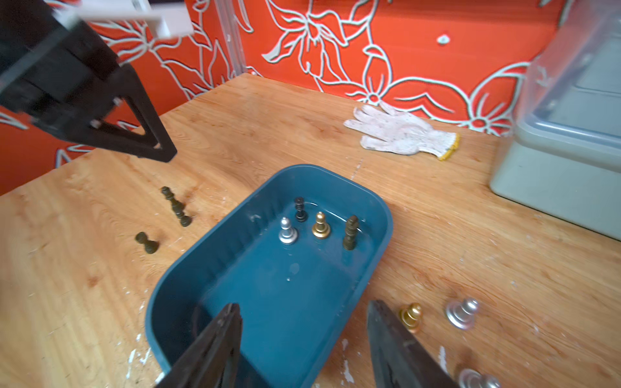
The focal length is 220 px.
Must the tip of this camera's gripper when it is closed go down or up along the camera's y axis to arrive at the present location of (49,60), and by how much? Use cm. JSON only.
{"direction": "up", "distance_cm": 12.2}

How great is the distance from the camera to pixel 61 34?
0.136 metres

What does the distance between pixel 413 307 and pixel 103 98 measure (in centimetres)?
30.2

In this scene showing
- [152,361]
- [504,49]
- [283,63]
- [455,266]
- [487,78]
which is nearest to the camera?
[152,361]

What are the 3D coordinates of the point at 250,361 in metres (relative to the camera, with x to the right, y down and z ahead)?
(-0.054, 0.160, 0.217)

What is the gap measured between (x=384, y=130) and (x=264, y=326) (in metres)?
0.397

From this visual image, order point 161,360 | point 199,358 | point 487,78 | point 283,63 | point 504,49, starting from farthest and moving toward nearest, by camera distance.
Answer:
1. point 283,63
2. point 487,78
3. point 504,49
4. point 161,360
5. point 199,358

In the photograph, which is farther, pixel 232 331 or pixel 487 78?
pixel 487 78

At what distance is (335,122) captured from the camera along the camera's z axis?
1.676 ft

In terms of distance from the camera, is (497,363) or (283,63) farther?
(283,63)

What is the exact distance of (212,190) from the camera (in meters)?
0.390

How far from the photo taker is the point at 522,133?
255 millimetres

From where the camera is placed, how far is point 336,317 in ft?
0.775

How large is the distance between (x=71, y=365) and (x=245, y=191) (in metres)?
0.270

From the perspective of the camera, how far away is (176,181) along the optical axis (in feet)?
1.358

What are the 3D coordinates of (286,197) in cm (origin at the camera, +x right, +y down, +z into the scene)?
(-2.6, 1.1, 33.2)

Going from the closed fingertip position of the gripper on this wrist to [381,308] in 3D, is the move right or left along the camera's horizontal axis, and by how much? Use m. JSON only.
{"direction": "right", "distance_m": 0.030}

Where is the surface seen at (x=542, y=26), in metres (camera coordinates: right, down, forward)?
(0.379, -0.239, 0.343)

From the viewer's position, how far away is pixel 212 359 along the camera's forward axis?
6.6 centimetres

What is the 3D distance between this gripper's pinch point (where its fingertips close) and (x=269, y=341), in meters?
0.169

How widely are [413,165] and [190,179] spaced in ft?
1.352

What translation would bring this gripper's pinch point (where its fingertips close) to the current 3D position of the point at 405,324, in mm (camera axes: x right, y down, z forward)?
(101, 76, 123)

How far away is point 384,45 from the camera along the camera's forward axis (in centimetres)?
49.0

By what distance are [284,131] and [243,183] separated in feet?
0.562

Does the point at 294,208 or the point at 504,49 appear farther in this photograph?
the point at 504,49

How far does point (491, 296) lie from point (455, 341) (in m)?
0.068

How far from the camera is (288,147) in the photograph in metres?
0.459
